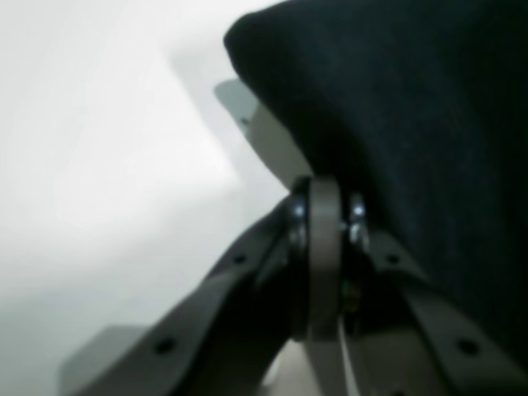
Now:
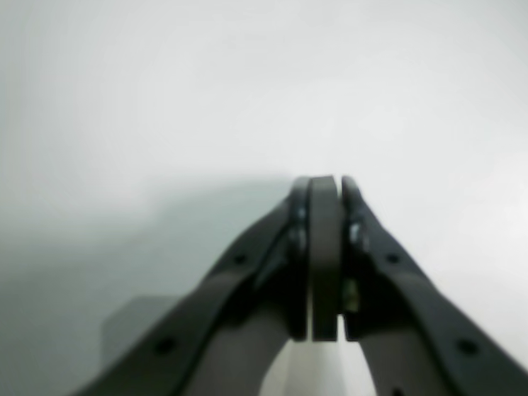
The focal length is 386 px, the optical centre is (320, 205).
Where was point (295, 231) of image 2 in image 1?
on the gripper
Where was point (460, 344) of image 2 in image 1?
on the gripper
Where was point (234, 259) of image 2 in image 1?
on the gripper
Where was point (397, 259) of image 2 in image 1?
on the gripper
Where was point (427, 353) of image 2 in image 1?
on the gripper
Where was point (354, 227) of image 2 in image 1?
on the gripper
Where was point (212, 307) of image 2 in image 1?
on the gripper
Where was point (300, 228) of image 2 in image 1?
on the gripper
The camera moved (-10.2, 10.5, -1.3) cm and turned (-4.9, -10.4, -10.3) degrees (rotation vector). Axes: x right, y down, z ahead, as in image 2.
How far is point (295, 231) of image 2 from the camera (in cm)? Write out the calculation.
Match in image 1: it moves with the camera, so can't triangulate
Estimated depth ≈ 9.7 cm
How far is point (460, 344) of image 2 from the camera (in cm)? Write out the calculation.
Match in image 1: it moves with the camera, so can't triangulate
Estimated depth ≈ 6.4 cm
